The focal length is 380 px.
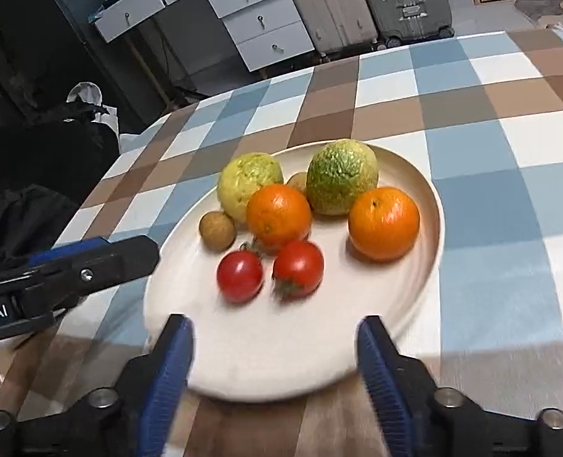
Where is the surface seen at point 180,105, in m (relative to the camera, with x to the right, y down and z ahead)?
(-0.601, -0.739, 2.134)

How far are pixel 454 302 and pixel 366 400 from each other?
0.067 meters

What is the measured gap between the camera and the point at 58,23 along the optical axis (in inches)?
62.43

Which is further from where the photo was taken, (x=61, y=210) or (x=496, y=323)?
(x=61, y=210)

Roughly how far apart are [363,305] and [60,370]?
256mm

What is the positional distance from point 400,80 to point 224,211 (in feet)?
0.775

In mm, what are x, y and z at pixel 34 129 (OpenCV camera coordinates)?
(-553, -225, 698)

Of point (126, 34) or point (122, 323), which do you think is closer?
point (122, 323)

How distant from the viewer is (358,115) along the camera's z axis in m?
0.347

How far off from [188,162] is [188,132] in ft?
0.297

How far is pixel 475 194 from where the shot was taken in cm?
22.0

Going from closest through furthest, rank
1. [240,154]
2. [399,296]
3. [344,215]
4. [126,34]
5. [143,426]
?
[143,426] → [399,296] → [344,215] → [240,154] → [126,34]

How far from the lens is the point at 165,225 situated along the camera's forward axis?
13.81 inches

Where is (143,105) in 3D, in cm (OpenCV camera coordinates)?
(-80.8, -72.7, 204.8)

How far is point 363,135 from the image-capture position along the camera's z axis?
1.045 ft

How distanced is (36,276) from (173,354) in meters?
0.067

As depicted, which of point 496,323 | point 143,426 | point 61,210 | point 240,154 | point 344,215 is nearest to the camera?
point 143,426

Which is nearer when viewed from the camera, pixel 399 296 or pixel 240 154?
pixel 399 296

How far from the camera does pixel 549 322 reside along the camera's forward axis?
14.5 cm

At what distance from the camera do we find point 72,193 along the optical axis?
671mm

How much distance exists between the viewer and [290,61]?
1762 millimetres

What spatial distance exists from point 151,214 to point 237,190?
0.162m

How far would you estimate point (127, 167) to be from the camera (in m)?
0.518
